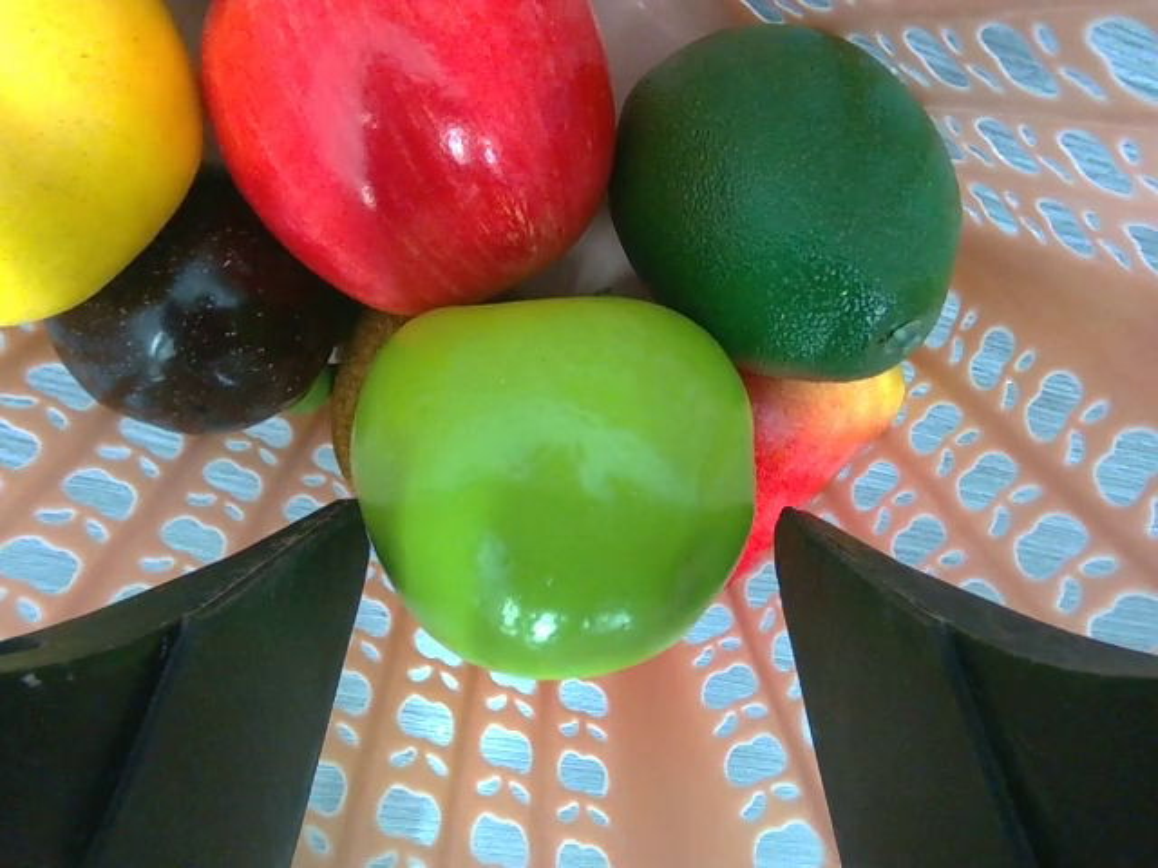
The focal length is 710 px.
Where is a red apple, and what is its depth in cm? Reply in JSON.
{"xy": [408, 136], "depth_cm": 12.3}
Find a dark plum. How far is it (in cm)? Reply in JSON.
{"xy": [199, 317], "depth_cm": 15.0}
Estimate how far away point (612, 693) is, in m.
0.206
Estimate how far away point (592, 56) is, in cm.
13.8
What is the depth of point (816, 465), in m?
0.185
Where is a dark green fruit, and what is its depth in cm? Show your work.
Location: (787, 199)
Edge pixels: (614, 174), (959, 227)
Apparent size = √((959 - 614)² + (227 - 174)²) = 349 px
True size ≈ 7.1 cm
Distance from the camera = focal length · true size / apparent size = 710 · 7.1 / 349 = 14.4 cm
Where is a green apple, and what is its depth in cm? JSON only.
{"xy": [552, 480], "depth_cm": 11.4}
